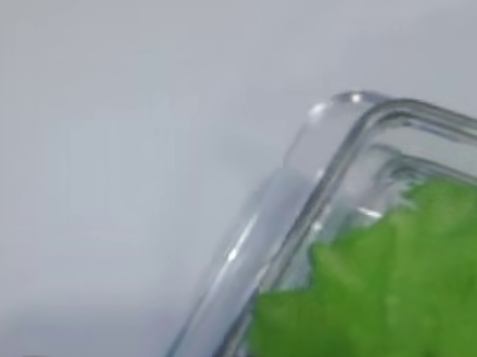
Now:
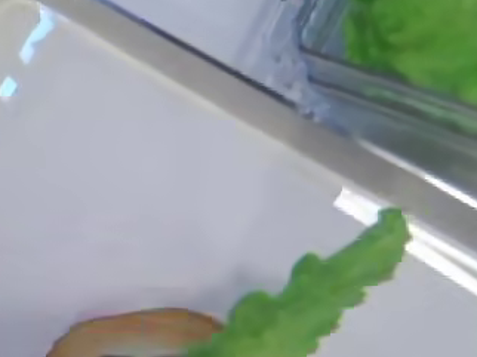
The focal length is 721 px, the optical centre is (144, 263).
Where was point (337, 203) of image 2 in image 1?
out of view
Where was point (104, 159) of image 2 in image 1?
out of view
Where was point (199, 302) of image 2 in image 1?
out of view
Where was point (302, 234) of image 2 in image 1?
out of view
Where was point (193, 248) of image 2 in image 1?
out of view
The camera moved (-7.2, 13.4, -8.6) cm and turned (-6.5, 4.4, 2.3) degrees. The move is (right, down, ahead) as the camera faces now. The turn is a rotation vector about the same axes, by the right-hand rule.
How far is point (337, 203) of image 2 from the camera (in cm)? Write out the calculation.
Match in image 1: out of view, so can't triangulate
Estimated depth ≈ 28.0 cm
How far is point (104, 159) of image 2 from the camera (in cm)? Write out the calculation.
Match in image 1: out of view, so can't triangulate
Estimated depth ≈ 31.8 cm
